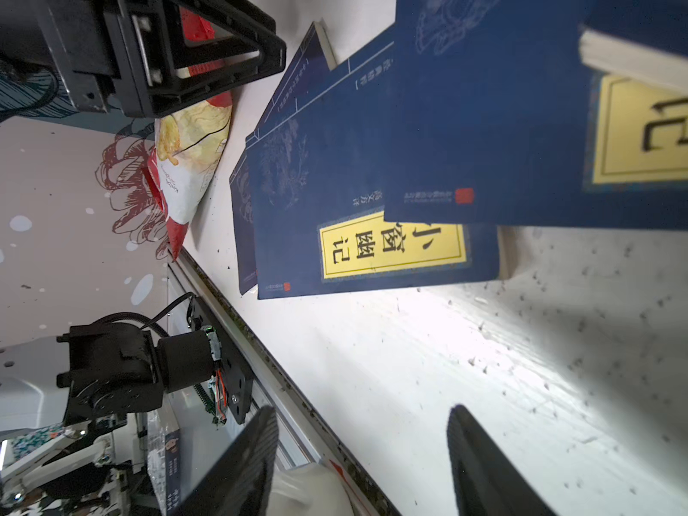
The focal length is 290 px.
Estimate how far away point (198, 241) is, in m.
0.452
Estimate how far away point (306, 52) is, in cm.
20.8
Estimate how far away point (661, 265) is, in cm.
9.2
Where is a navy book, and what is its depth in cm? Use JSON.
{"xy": [328, 244], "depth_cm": 18.3}
